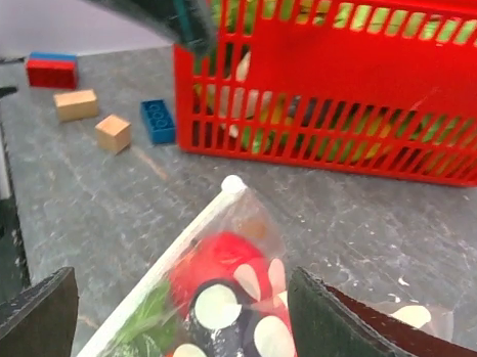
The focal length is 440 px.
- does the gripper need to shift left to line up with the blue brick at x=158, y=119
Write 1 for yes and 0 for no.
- 1
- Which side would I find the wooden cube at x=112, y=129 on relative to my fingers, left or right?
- Left.
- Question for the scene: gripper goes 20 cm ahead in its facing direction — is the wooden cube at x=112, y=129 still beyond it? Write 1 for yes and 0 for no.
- 1
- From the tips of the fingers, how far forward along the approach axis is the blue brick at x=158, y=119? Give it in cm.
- 37.0 cm.
